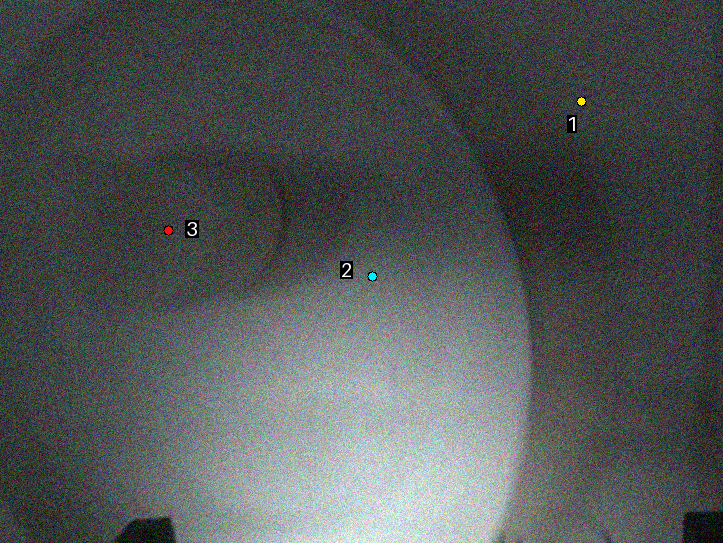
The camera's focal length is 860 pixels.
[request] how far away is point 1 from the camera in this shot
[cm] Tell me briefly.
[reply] The range from the camera to point 1 is 20.7 centimetres.
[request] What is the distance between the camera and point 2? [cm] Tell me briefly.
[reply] Looking through the camera, point 2 is about 24.5 centimetres away.
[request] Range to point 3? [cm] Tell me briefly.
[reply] Point 3 appears at a camera distance of 23.3 centimetres.
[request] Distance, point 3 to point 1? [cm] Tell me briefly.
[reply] Taking depth into account, point 3 and point 1 are 11.2 centimetres apart.
